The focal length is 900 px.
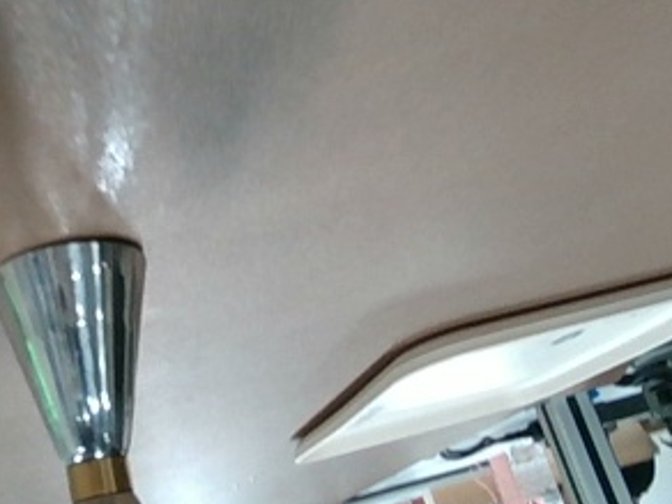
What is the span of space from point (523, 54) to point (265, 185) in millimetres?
63

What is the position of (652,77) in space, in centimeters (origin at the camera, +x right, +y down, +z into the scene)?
(7.4, -4.2, 22.4)

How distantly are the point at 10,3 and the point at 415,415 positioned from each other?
621mm

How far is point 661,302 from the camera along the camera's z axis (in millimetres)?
471

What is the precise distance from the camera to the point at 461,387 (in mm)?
625

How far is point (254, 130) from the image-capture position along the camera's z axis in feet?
0.59

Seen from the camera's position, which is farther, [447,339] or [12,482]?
[12,482]

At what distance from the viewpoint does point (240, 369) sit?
38.3 centimetres

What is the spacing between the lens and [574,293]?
44.5cm

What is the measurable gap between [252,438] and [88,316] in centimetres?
39.7

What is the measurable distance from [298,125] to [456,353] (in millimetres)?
274

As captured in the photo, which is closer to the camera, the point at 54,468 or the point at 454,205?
the point at 454,205

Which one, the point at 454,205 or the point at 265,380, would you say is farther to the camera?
the point at 265,380

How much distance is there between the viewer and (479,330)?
44.1cm

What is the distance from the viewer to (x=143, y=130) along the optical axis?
0.17 m

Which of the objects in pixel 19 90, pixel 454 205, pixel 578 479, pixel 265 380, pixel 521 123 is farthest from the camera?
pixel 578 479

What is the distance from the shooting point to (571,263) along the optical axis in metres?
0.39

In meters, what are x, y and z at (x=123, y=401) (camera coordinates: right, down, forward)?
(-0.052, 0.037, 0.215)

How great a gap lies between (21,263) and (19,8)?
94 millimetres

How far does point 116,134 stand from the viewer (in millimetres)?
164

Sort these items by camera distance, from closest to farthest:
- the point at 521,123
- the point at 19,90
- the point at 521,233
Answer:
1. the point at 19,90
2. the point at 521,123
3. the point at 521,233

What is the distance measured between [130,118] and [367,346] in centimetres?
27.3

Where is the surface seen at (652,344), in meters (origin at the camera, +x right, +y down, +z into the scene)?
(0.217, 0.064, 0.661)
